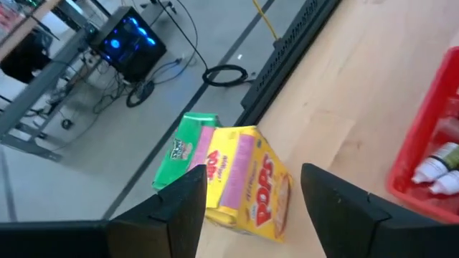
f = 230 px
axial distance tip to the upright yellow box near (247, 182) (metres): 0.048
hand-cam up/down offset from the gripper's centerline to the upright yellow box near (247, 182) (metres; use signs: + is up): -0.036
